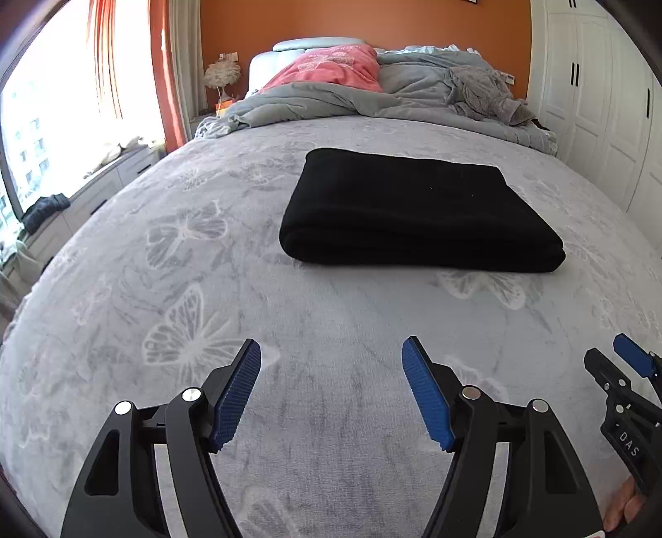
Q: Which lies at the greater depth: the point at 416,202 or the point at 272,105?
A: point at 272,105
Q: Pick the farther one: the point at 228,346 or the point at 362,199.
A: point at 362,199
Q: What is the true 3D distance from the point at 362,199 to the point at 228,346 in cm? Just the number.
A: 16.8
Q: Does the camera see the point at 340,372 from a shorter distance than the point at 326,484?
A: no
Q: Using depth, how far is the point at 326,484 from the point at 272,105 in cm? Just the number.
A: 100.8
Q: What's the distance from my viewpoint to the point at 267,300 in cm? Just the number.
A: 20.3
